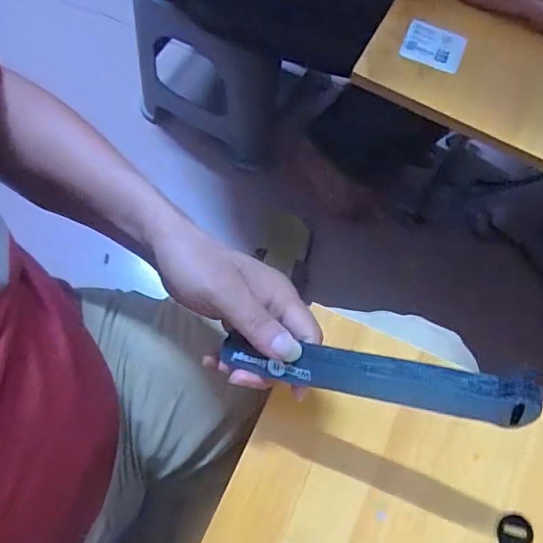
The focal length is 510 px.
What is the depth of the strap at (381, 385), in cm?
31.6
